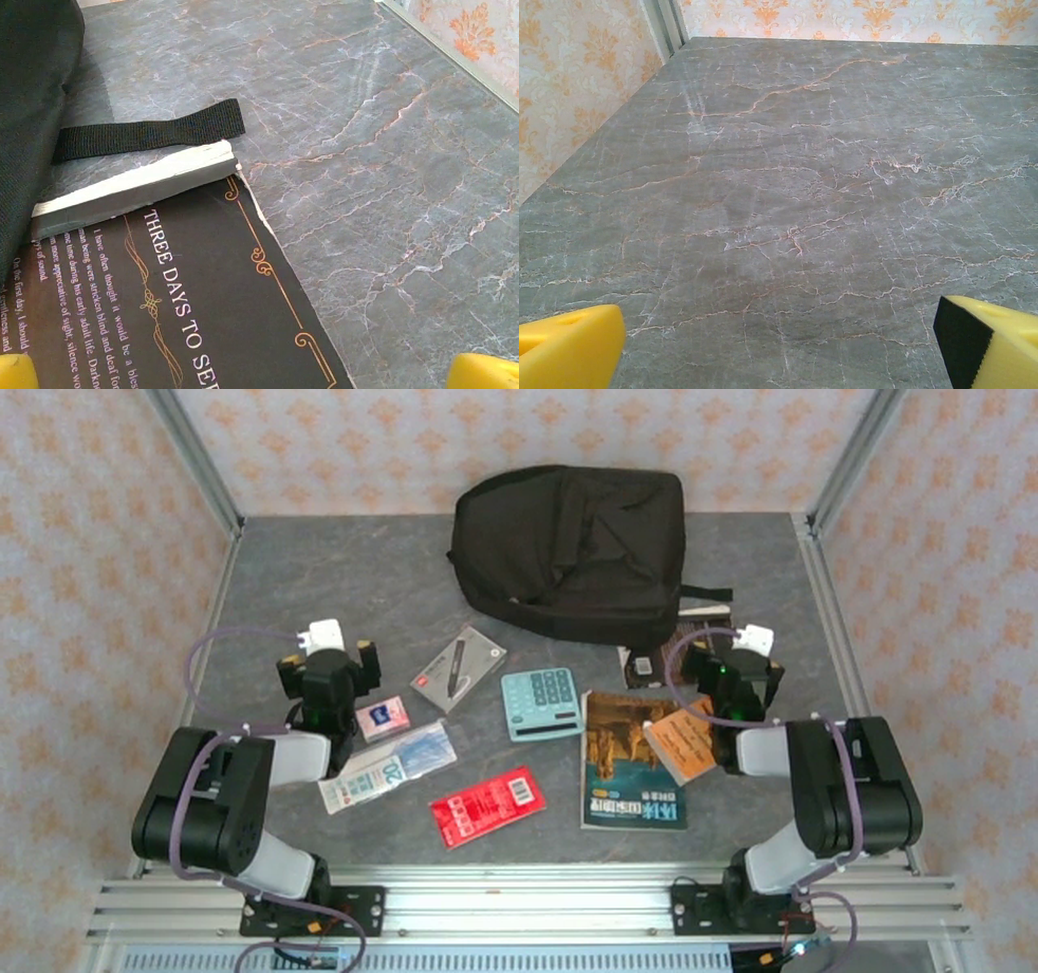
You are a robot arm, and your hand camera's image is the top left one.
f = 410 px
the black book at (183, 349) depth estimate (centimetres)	15.1
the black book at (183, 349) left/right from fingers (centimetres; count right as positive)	-2.1
